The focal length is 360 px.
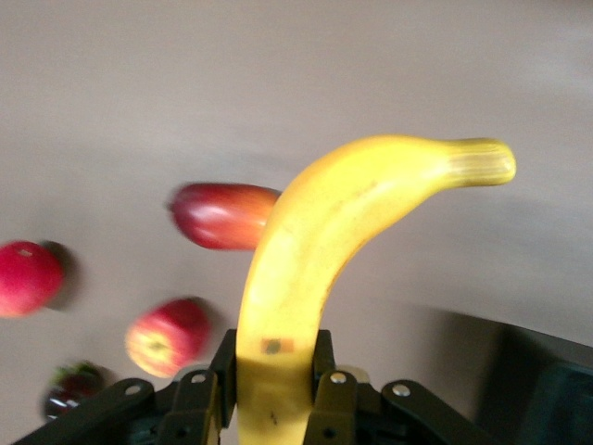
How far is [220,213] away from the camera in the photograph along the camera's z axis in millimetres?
321

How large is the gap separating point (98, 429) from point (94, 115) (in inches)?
14.95

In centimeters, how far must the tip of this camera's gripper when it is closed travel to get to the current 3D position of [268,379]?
3.4

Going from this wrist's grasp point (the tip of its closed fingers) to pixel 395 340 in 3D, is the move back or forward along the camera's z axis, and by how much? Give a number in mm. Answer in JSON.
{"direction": "forward", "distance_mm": 195}

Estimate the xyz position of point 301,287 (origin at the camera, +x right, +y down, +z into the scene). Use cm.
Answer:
(0.1, 2.2, 12.8)

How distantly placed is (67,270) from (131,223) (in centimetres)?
10.1

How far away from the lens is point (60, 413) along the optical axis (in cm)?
37.7

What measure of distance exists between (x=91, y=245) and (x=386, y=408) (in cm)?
39.5

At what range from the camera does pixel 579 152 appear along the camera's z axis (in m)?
0.318

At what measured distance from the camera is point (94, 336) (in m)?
0.414

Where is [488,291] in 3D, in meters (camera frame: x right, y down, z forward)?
(0.181, 0.062, 0.341)

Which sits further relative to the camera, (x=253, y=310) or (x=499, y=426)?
(x=499, y=426)

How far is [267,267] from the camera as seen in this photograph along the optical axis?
13.0cm

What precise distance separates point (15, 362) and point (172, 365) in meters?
0.252

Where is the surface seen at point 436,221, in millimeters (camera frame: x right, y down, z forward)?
(131, -5, 342)

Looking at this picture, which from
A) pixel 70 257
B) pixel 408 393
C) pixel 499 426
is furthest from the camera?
pixel 70 257

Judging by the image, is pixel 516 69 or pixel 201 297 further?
pixel 201 297

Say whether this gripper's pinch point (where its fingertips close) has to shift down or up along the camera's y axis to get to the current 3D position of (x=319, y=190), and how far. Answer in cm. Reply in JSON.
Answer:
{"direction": "up", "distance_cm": 7.5}

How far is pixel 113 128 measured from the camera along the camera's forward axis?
1.257 feet

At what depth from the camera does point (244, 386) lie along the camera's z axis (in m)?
0.135

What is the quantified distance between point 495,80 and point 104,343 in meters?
0.493

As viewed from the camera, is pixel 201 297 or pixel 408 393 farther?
pixel 201 297

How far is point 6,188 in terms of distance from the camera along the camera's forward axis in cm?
41.2

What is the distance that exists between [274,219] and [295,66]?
10.37 inches

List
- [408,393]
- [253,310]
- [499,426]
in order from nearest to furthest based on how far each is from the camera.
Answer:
[408,393] < [253,310] < [499,426]

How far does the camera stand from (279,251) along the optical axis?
0.128 metres

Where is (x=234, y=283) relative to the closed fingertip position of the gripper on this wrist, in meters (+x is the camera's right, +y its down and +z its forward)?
(-0.058, -0.002, 0.215)
